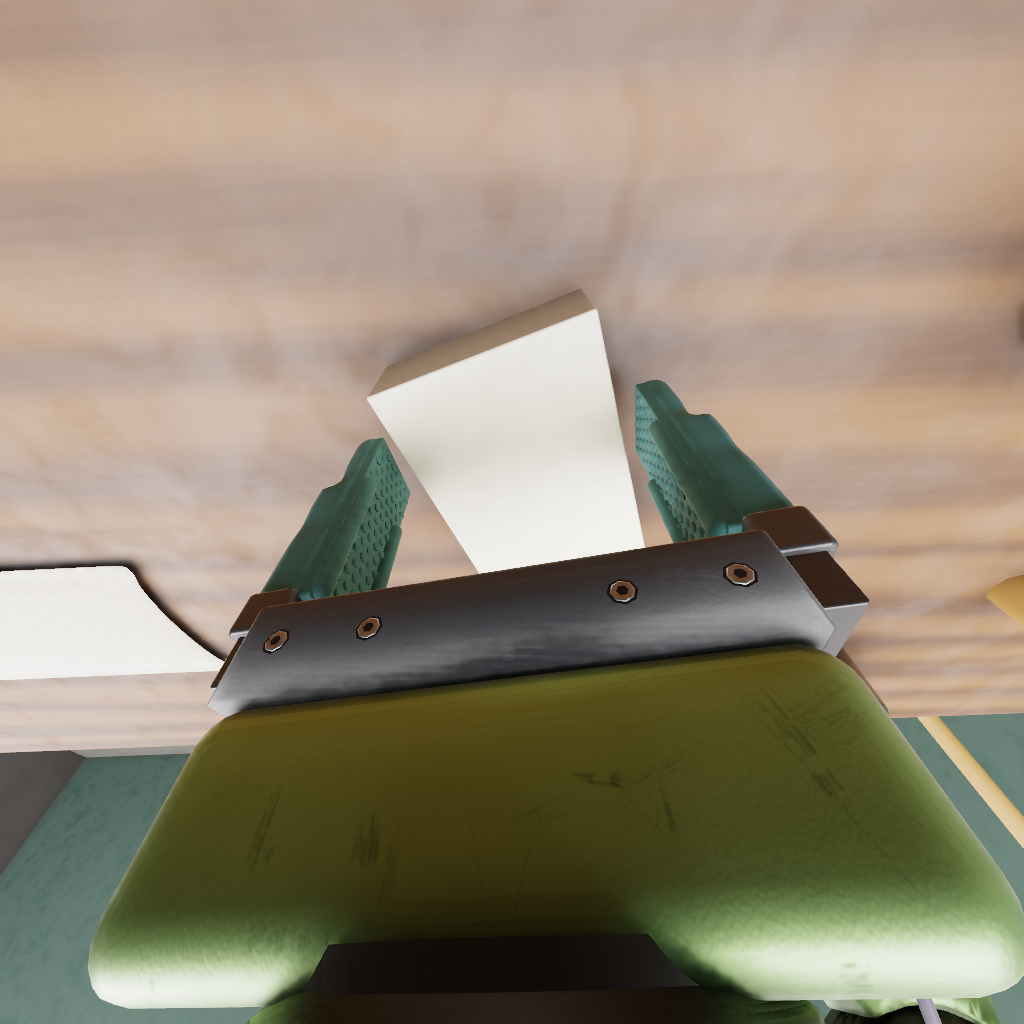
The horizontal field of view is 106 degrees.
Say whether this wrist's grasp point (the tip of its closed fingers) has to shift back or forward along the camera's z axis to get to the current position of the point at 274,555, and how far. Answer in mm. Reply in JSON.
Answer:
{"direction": "forward", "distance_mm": 72}

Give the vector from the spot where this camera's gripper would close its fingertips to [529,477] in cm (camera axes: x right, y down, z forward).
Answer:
(0.7, 1.3, 0.2)

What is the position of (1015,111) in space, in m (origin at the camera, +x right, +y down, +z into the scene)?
(0.144, -0.114, 0.110)

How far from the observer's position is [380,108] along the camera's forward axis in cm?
10.7

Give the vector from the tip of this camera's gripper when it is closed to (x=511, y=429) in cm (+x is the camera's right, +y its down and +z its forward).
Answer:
(0.0, -0.3, -1.2)

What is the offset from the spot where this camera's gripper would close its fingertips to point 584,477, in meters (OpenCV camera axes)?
(0.029, 0.013, 0.003)

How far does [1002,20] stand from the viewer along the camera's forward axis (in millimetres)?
99

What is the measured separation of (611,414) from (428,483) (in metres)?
0.075

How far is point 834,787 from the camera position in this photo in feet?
0.125

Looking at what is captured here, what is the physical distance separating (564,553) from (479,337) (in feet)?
0.329

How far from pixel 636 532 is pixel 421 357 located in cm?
11.6

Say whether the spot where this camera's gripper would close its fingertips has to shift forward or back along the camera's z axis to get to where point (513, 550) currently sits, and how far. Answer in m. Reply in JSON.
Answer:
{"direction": "forward", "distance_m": 0.029}

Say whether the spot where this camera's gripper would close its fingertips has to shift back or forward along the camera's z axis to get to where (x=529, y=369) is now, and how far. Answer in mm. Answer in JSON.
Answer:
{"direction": "back", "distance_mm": 26}

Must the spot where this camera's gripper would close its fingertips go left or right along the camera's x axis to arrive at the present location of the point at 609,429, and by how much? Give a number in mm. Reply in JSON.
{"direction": "right", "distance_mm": 35}

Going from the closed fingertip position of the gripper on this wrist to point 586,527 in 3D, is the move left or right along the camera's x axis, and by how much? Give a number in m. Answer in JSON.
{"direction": "right", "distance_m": 0.033}

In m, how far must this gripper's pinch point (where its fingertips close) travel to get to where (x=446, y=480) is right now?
0.030

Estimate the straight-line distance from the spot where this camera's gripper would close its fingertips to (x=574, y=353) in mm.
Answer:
42

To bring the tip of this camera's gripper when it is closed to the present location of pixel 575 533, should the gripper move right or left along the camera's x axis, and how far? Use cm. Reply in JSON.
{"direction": "right", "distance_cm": 2.9}

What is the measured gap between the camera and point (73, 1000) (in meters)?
1.800

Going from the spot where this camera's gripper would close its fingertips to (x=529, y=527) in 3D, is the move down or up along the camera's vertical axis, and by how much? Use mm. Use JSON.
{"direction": "down", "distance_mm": 34}
